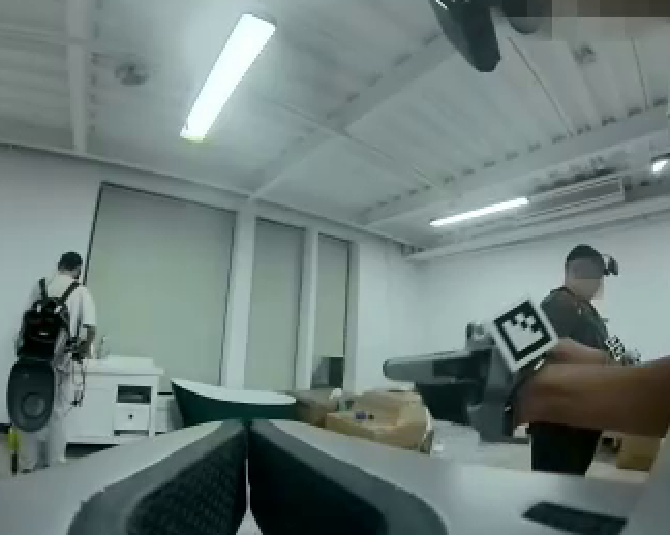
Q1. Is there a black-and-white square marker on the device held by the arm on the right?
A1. Yes, there is a black-and-white square marker on it.

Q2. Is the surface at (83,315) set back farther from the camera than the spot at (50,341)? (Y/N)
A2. Y

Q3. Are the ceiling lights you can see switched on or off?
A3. The ceiling lights are switched on.

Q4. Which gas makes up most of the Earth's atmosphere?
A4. Nitrogen

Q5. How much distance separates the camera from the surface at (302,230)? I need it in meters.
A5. 4.29 m

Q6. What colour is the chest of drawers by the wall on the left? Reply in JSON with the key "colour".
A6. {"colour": "white"}

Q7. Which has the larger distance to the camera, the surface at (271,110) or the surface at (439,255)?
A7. the surface at (439,255)

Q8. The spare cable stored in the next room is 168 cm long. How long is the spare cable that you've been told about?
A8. 168 cm

